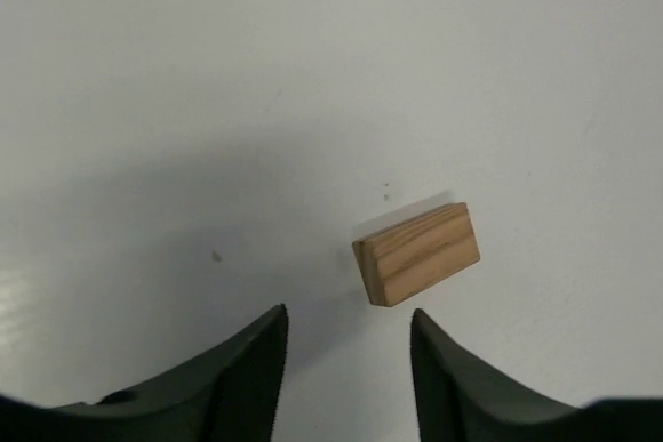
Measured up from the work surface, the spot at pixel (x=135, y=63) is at 0in.
